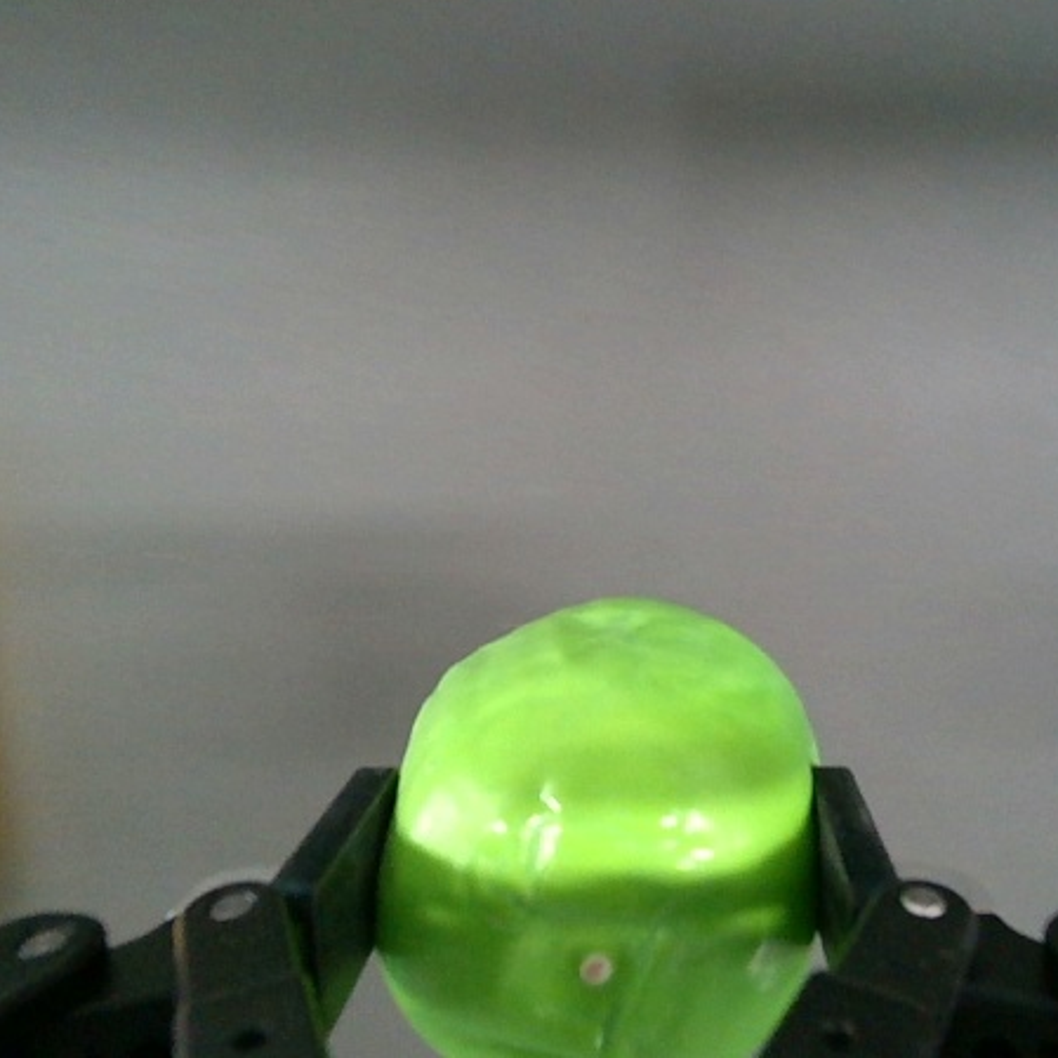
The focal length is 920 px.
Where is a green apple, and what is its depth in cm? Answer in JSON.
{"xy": [599, 868], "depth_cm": 12.0}
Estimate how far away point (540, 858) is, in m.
0.120
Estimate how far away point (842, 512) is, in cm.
40.4
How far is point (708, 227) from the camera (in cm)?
38.5
